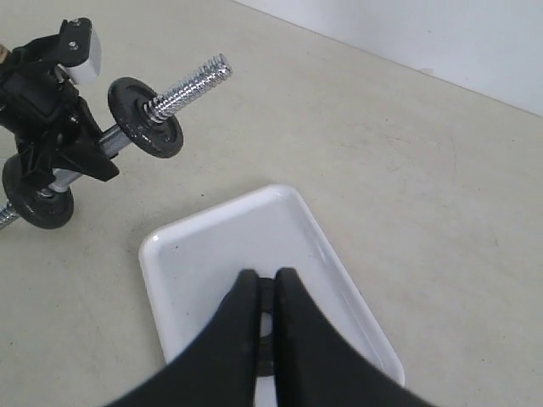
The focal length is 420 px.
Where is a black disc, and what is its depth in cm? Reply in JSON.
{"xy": [161, 140], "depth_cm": 37.3}
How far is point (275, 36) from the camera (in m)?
0.718
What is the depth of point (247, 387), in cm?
6.4
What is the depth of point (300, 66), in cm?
66.6
